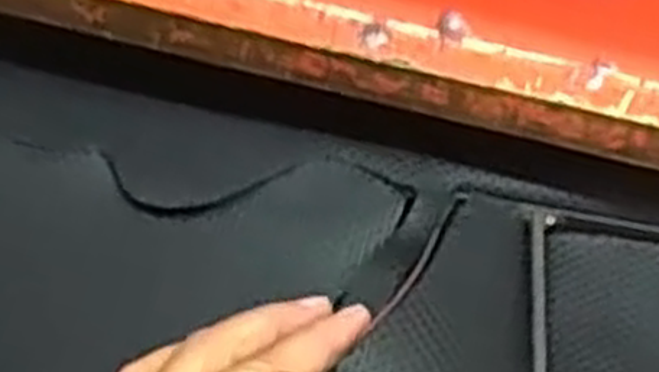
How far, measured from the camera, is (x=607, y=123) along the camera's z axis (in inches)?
15.58

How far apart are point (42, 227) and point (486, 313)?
167 mm

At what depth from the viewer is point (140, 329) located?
41.0 centimetres

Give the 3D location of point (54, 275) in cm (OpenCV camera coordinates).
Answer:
(-9.8, 3.3, 42.5)

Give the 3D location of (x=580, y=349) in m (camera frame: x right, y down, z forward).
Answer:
(0.089, 0.058, 0.401)

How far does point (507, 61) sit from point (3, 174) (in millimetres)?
200

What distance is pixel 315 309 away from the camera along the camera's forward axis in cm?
39.7

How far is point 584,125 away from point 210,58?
140mm

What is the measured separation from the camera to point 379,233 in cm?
43.3

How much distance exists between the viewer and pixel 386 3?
0.422 metres

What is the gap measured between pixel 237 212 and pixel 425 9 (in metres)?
0.104

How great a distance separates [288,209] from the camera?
0.438 meters

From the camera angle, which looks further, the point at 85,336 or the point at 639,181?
the point at 639,181

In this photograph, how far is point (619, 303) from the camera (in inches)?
16.25

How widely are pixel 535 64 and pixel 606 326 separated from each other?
0.322 feet

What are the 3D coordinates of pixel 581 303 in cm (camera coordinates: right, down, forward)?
(9.2, 4.3, 41.2)

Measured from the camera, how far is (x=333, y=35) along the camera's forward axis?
41.9cm

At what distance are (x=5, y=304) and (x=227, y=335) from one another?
0.286ft

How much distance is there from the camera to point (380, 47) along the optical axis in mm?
415

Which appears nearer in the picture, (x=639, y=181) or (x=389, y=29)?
(x=389, y=29)
